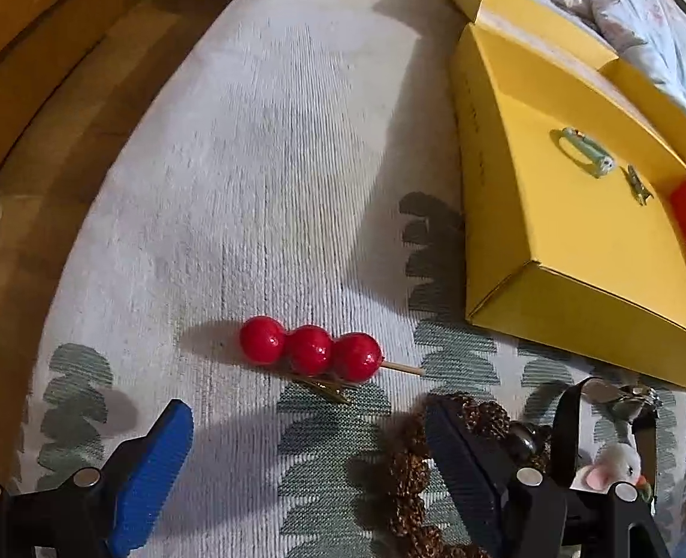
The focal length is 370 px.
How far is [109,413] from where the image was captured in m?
0.129

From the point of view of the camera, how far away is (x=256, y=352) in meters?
0.132

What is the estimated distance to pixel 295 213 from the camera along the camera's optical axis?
0.178 meters

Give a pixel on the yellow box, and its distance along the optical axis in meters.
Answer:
(582, 228), 0.222 meters

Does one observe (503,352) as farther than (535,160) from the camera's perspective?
No

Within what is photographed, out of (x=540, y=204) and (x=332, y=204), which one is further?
(x=540, y=204)

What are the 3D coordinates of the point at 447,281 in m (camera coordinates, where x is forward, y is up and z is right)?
(0.181, -0.001, 0.052)

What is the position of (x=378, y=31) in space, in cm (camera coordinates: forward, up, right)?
(27.0, 21.6, 3.7)

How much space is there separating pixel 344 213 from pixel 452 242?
5.9cm

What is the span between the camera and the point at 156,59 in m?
0.820

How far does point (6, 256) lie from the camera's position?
52.1 centimetres

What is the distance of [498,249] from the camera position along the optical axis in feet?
0.479

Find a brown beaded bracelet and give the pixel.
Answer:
(420,507)

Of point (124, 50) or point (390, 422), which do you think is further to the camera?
point (124, 50)

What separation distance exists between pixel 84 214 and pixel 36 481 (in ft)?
2.174

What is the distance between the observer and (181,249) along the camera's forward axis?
0.545 ft

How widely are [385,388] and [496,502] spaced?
8.5cm

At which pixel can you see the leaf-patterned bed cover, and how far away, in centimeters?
(277, 168), 18.8 centimeters

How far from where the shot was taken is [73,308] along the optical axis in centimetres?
15.3
